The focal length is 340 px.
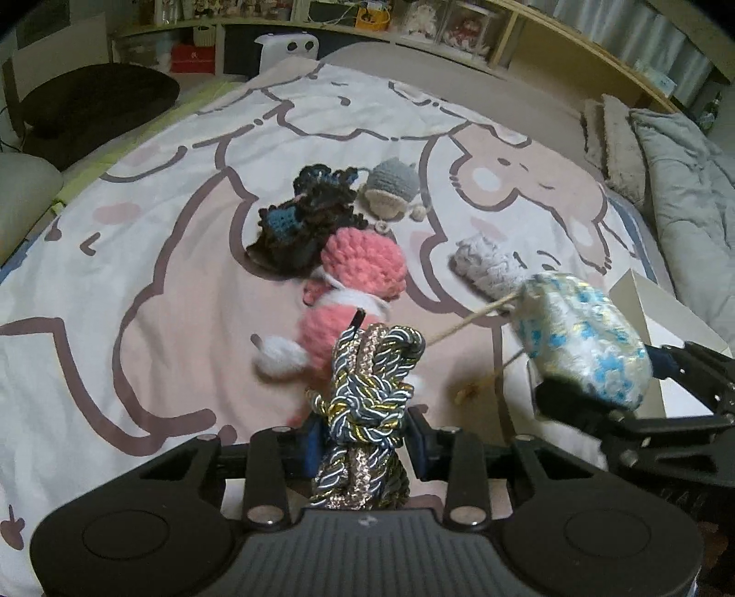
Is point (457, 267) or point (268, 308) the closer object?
point (268, 308)

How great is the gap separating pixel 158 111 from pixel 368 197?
965mm

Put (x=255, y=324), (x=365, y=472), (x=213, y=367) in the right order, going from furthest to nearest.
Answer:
(x=255, y=324), (x=213, y=367), (x=365, y=472)

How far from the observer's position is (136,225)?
0.767 feet

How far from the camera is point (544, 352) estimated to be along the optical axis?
14.8 cm

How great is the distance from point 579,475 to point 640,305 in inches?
13.56

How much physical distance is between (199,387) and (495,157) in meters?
0.530

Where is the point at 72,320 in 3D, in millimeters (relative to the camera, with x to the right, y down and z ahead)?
(-209, -10, 176)

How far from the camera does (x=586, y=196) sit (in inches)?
19.31

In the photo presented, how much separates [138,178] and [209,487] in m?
0.332

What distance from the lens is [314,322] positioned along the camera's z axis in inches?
7.56

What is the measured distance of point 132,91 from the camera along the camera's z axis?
64.6 cm

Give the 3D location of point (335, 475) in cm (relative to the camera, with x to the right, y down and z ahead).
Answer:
(-1.1, 5.1, 11.5)

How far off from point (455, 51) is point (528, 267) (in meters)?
1.036

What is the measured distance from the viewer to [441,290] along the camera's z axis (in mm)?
291

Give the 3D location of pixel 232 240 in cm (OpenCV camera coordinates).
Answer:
(-11.0, -7.6, 25.9)

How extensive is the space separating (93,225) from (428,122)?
20.05 inches

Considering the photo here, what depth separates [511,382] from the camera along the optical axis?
25.9 cm

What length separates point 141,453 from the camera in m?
0.160

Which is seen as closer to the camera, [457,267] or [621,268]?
[457,267]

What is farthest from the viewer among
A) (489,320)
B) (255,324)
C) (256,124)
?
(256,124)

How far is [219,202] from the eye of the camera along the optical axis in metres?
0.275

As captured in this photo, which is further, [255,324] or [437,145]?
[437,145]
